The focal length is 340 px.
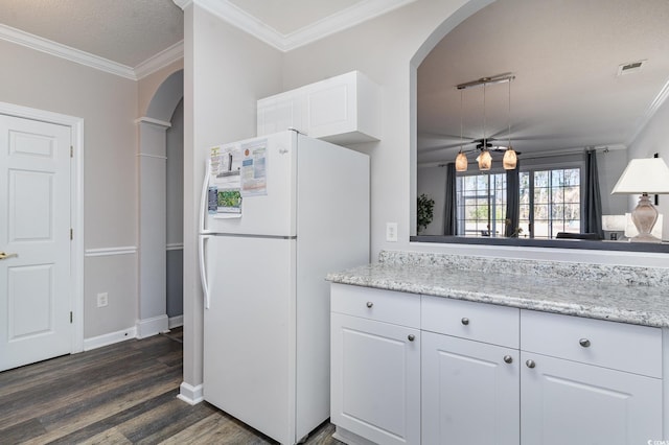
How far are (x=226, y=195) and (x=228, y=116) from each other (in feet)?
2.33

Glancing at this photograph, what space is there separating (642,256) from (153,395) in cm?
287

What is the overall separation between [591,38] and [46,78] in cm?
451

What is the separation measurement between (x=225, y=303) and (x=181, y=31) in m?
2.17

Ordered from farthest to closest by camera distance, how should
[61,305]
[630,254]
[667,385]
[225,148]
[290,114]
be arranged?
1. [61,305]
2. [290,114]
3. [225,148]
4. [630,254]
5. [667,385]

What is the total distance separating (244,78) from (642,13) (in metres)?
2.92

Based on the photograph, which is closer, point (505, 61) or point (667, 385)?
point (667, 385)

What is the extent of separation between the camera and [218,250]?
2.07m

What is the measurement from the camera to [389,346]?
5.25ft

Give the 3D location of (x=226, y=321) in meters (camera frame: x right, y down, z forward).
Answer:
(-0.64, 0.58, 2.03)

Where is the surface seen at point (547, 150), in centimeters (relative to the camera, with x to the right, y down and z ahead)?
(461, -155, 747)

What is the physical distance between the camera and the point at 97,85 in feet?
10.4

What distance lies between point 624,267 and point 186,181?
96.7 inches

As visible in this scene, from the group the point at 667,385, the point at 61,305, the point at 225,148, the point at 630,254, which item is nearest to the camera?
the point at 667,385

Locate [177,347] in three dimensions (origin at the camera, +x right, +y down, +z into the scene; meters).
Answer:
(-1.43, 1.13, 3.12)

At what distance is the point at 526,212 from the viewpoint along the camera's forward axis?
25.6 feet

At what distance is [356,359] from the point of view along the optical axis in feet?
5.59

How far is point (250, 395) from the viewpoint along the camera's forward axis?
189 centimetres

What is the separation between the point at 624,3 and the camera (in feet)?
7.79

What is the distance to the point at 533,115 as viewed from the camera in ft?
16.7

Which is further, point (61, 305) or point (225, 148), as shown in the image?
point (61, 305)

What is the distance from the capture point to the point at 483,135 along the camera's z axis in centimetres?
637

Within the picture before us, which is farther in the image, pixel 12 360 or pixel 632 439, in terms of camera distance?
pixel 12 360
